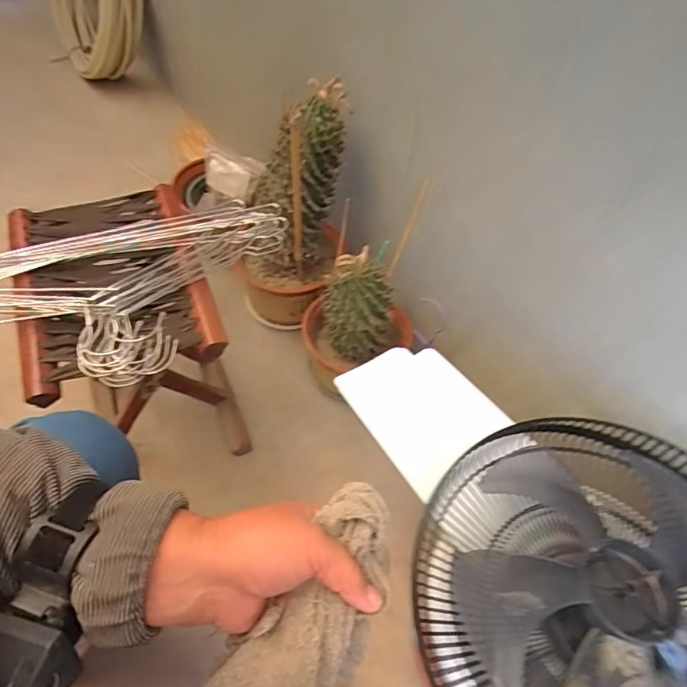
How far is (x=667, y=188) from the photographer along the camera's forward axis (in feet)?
1.476

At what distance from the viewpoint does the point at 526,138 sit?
1.816 feet

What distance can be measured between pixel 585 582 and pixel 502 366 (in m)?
0.342

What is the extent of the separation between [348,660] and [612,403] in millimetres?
433

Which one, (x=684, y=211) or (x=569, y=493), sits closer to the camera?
(x=684, y=211)

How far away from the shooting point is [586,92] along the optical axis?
0.484 metres

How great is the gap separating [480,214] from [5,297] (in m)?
0.582

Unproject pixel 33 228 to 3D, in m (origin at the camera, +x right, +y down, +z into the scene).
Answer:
(-0.413, -0.153, 0.629)

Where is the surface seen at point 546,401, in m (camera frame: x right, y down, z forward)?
(0.275, 0.079, 0.674)

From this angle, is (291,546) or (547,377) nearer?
(291,546)

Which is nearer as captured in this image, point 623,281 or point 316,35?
point 623,281

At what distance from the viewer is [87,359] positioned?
48.0 centimetres

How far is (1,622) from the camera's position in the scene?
248 mm

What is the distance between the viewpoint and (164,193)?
72.6 cm

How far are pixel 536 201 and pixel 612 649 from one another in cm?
44.8

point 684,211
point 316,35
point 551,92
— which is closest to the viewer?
point 684,211

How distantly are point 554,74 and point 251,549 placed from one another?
1.721ft

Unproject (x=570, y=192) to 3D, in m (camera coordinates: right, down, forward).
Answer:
(0.246, -0.164, 0.535)

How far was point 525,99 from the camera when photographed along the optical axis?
54.3 centimetres

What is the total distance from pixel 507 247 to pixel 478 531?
350 millimetres

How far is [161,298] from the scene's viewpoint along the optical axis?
577 mm

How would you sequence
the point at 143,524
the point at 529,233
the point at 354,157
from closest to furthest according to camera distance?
the point at 143,524, the point at 529,233, the point at 354,157

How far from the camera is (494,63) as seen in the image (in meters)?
0.567
